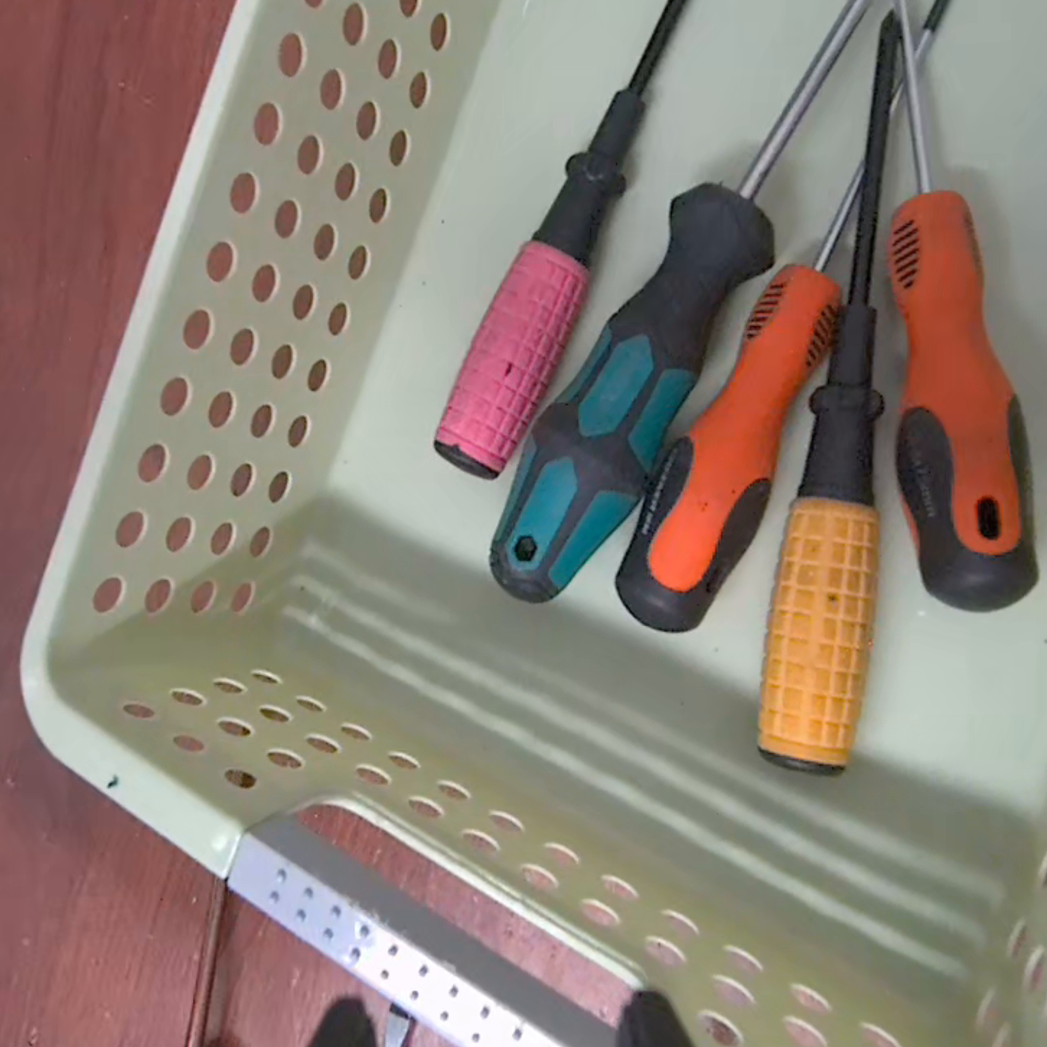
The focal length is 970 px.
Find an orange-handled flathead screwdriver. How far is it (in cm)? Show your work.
Location: (710, 491)
Edge pixels: (652, 628), (811, 258)
Apparent span = √((811 - 652)² + (628 - 258)²) = 403 px
True span ≈ 8.7 cm
Depth = focal length × true span / apparent span = 970 × 8.7 / 403 = 20.9 cm
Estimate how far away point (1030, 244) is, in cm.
21.6
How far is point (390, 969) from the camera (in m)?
0.168
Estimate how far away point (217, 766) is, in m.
0.200
